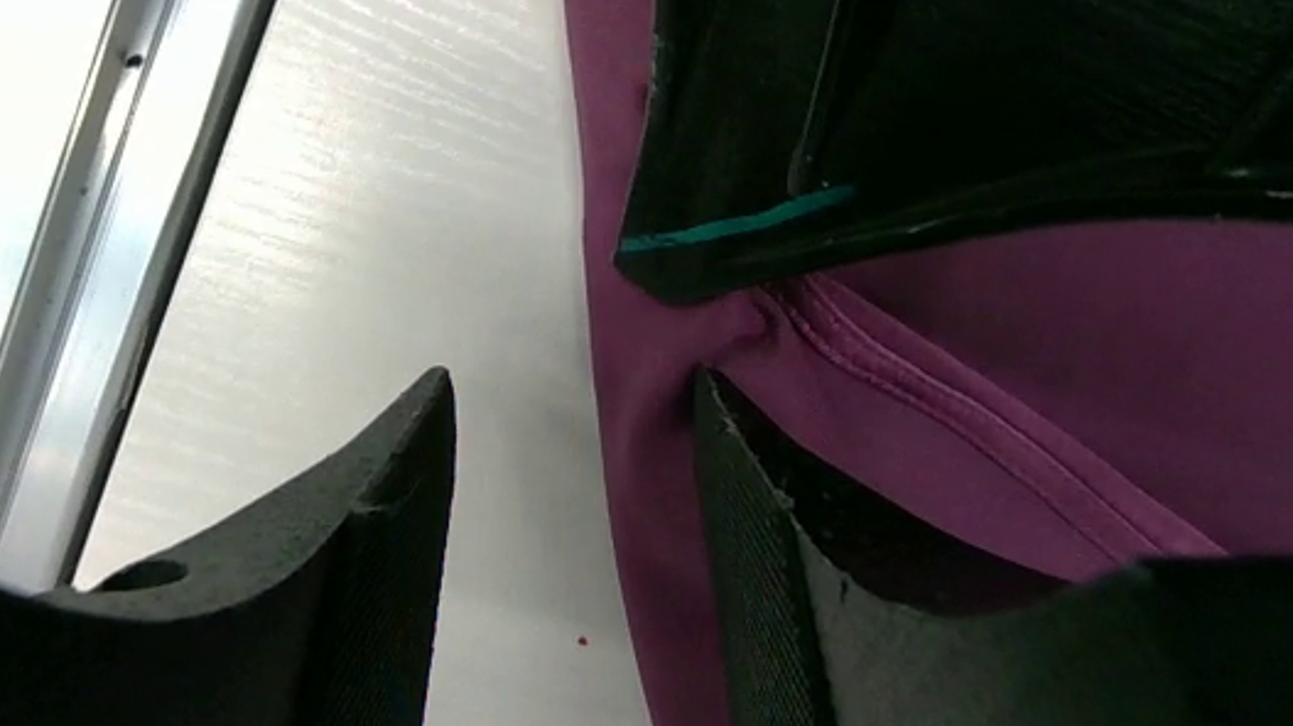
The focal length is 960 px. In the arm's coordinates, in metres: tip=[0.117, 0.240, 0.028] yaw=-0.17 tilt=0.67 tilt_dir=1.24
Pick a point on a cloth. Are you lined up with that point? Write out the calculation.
Cloth: at (1085, 401)
Going straight down, the gripper lands at: (554, 350)
Gap right in the image: about 0.102 m
Gap up in the image: about -0.014 m
Image right, in the arm's axes = (cos(yaw), sin(yaw)) = (cos(-0.17), sin(-0.17)) = (0.986, -0.169)
Image up, in the arm's axes = (-sin(yaw), cos(yaw)) = (0.169, 0.986)
Move = gap right * image right + gap up * image up = 0.102 * (0.986, -0.169) + (-0.014) * (0.169, 0.986) = (0.098, -0.031) m
Goal = tip + move = (0.117, 0.240) + (0.098, -0.031) = (0.215, 0.209) m
Length of the move = sqrt(0.098^2 + (-0.031)^2) = 0.103 m
Lined up (within 0.02 m)? 0.103 >= 0.02, so no
